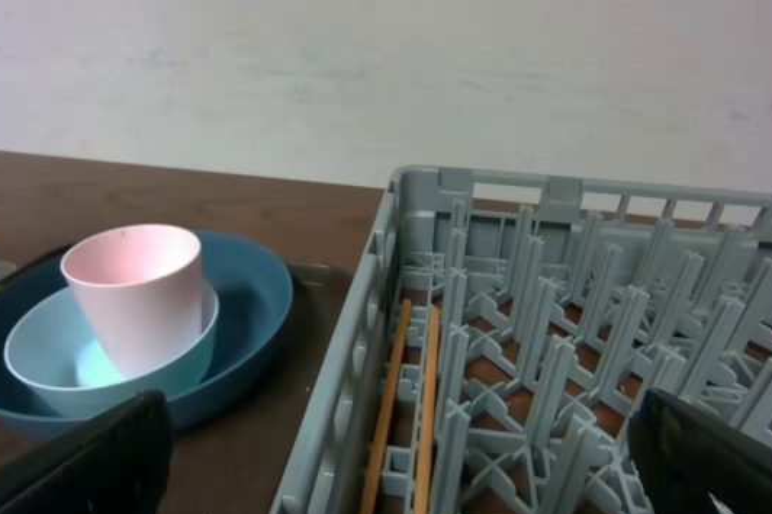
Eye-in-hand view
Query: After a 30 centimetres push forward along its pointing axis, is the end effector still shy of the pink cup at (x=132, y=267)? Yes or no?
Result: No.
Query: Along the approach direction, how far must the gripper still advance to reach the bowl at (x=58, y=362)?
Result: About 16 centimetres.
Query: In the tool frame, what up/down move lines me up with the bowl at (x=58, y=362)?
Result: Down by 11 centimetres.
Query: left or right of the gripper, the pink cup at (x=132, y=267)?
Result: Left.
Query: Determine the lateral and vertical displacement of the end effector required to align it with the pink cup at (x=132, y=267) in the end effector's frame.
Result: Left by 17 centimetres, down by 6 centimetres.
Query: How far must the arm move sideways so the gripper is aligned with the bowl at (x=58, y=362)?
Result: Left by 21 centimetres.
